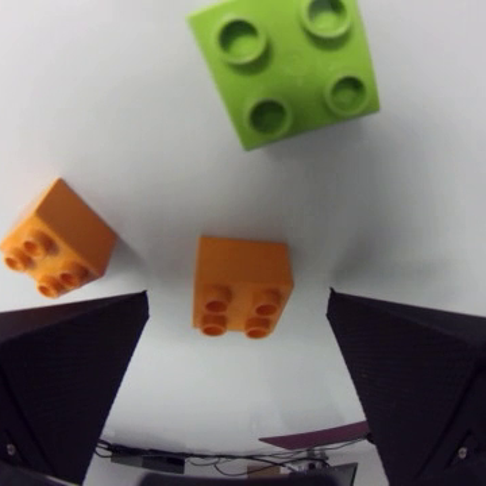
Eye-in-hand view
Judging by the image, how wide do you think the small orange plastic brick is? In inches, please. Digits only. 1.2
